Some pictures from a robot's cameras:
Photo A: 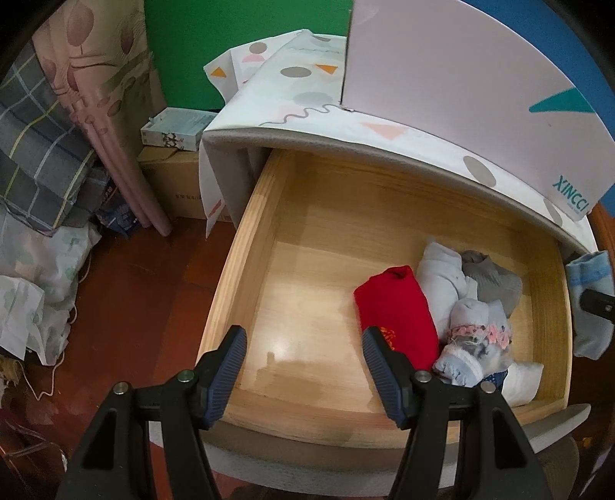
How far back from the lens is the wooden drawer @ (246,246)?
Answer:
7 inches
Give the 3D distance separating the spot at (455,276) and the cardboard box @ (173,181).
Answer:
23 inches
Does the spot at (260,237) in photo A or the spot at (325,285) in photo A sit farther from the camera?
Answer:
The spot at (325,285) in photo A
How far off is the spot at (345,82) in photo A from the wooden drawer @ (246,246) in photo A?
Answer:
6 inches
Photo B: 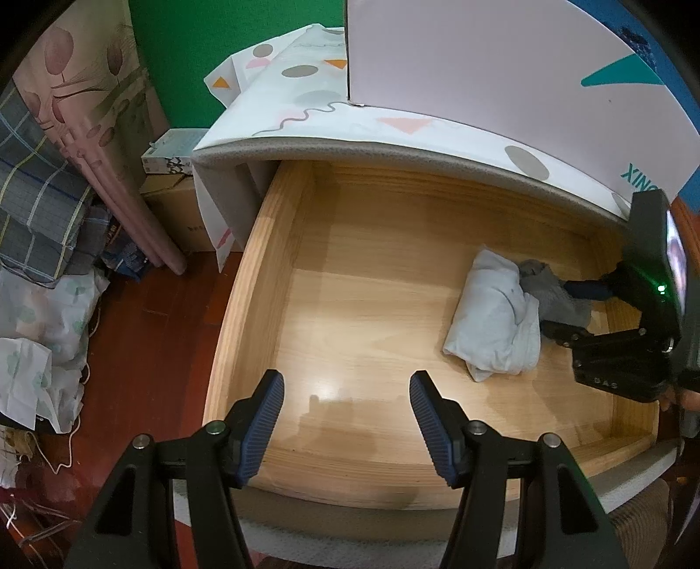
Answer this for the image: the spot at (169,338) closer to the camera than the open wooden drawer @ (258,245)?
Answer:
No
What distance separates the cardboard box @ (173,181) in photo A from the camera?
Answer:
19 inches
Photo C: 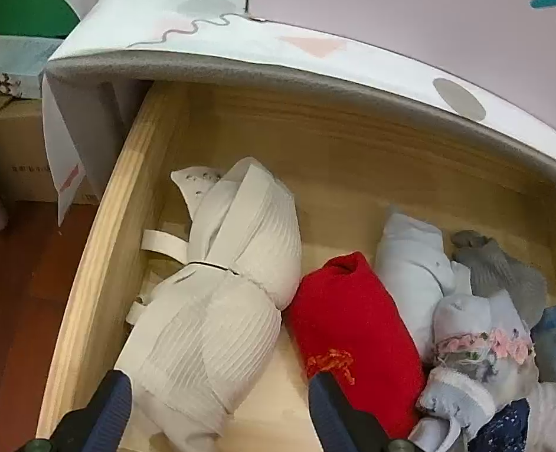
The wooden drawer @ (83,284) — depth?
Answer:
6 inches
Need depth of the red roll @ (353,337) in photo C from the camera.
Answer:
7 inches
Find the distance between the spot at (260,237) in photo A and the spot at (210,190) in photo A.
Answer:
3 inches
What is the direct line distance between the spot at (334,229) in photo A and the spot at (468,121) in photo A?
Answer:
7 inches
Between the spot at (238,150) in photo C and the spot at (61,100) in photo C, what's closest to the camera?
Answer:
The spot at (61,100) in photo C
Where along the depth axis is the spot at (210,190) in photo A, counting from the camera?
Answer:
9 inches
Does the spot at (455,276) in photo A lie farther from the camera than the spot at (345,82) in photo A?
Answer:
Yes
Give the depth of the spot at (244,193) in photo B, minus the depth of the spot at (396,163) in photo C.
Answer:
-6 inches
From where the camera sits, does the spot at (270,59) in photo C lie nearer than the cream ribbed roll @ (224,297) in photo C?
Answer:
Yes
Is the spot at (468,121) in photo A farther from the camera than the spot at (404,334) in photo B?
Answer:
No
